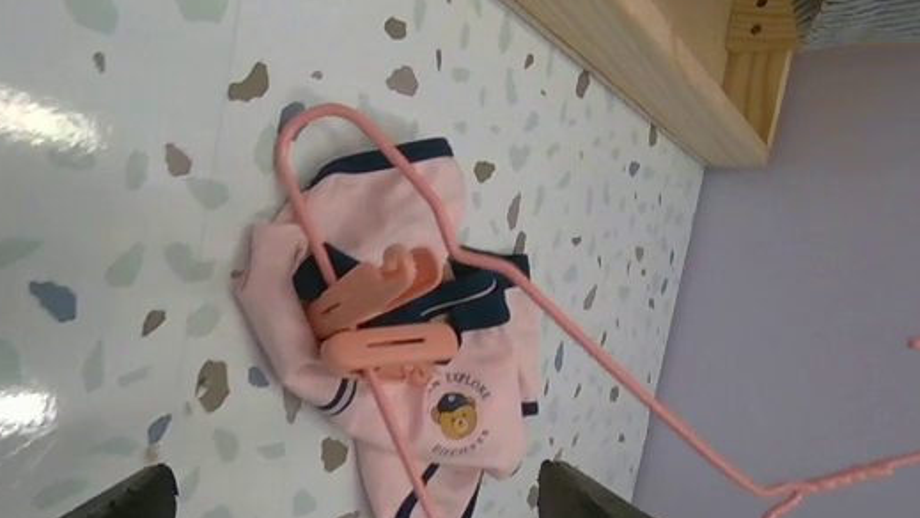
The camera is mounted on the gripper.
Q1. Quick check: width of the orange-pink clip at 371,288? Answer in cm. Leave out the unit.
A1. 1.7

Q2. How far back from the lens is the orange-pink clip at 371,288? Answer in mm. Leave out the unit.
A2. 221

